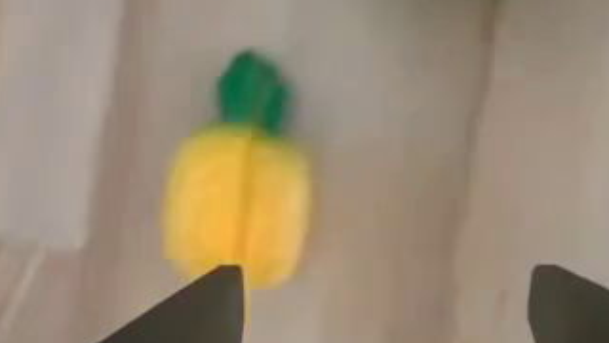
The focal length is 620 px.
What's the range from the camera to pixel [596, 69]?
22.4 cm.
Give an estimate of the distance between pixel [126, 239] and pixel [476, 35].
15.2 cm.
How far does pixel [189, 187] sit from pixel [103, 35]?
8.1 cm.
